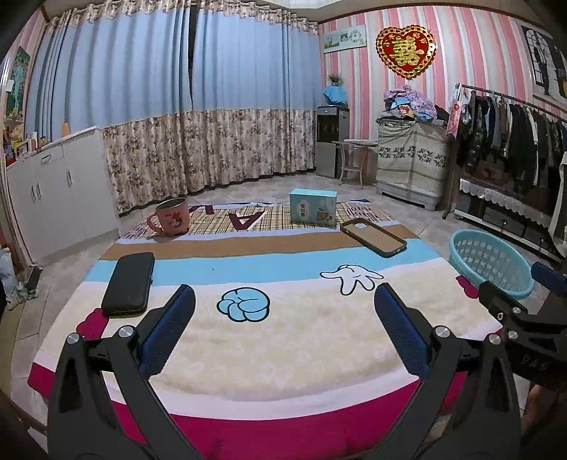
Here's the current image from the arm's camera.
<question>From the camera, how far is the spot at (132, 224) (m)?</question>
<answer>It's 1.673 m away.</answer>
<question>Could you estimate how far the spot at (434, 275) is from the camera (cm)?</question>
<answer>About 30.5 cm.</answer>
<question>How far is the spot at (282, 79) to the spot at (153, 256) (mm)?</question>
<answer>That's roughly 2926 mm.</answer>
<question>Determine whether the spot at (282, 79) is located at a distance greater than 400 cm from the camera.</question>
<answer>Nope</answer>
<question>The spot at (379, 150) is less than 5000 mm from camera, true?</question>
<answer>Yep</answer>
